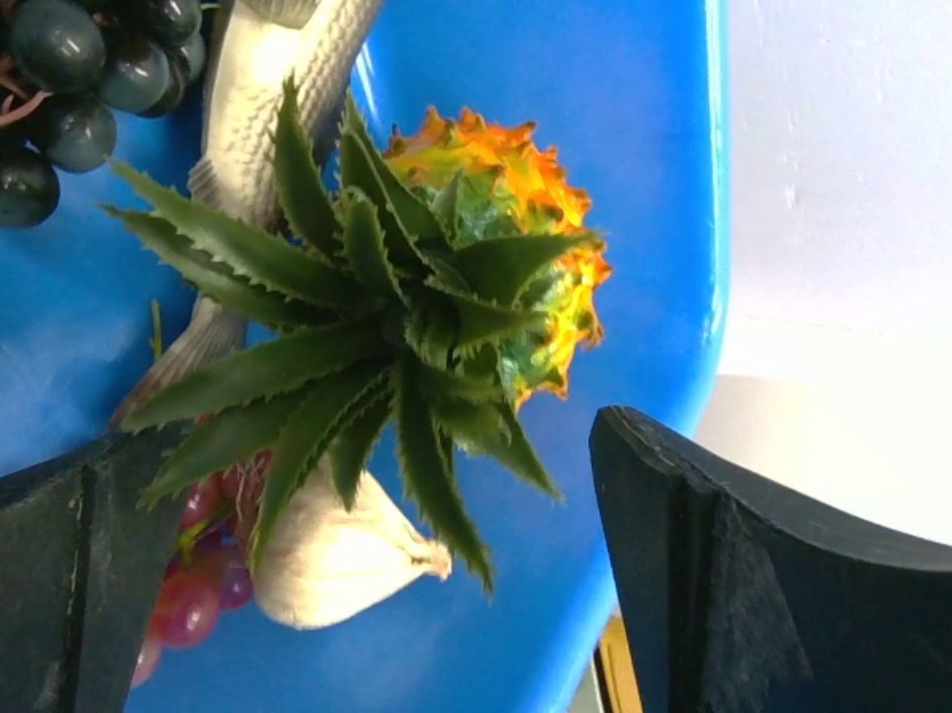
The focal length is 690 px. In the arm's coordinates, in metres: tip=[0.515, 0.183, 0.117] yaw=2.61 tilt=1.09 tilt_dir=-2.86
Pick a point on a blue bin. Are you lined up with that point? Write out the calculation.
Blue bin: pixel (562, 39)
Going straight down, the gripper lands at: (175, 370)
Gap right in the picture ≈ 0.111 m
Gap up in the picture ≈ 0.100 m
Picture right, in the arm's axes = (cos(yaw), sin(yaw)) = (cos(2.61), sin(2.61)) = (-0.862, 0.507)
Picture up, in the arm's axes = (-sin(yaw), cos(yaw)) = (-0.507, -0.862)
Move = gap right × picture right + gap up × picture up = 0.111 × (-0.862, 0.507) + 0.100 × (-0.507, -0.862) = (-0.146, -0.030) m
New position = tip + move = (0.515, 0.183) + (-0.146, -0.030) = (0.369, 0.153) m
Distance to move = √((-0.146)² + (-0.030)²) = 0.149 m
Lined up (within 0.02 m)? 0.149 ≥ 0.02, so no
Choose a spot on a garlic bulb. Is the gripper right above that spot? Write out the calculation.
Garlic bulb: pixel (346, 557)
Going straight down, the gripper lands at: (175, 370)
Gap right in the picture ≈ 0.007 m
Gap up in the picture ≈ -0.042 m
Picture right, in the arm's axes = (cos(yaw), sin(yaw)) = (cos(2.61), sin(2.61)) = (-0.862, 0.507)
Picture up, in the arm's axes = (-sin(yaw), cos(yaw)) = (-0.507, -0.862)
Move = gap right × picture right + gap up × picture up = 0.007 × (-0.862, 0.507) + (-0.042) × (-0.507, -0.862) = (0.015, 0.040) m
New position = tip + move = (0.515, 0.183) + (0.015, 0.040) = (0.530, 0.223) m
Distance to move = √(0.015² + 0.040²) = 0.043 m
Lined up (within 0.02 m)? 0.043 ≥ 0.02, so no
